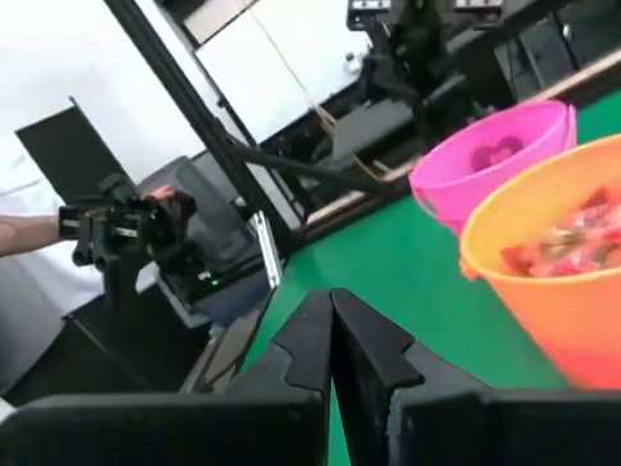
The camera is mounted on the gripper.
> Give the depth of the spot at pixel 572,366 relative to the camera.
about 0.245 metres
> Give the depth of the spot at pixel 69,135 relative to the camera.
about 1.668 metres
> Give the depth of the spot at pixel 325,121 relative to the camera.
about 2.997 metres
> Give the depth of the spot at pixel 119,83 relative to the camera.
about 2.735 metres
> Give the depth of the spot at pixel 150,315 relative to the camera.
about 2.101 metres
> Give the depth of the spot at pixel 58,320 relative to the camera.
about 1.844 metres
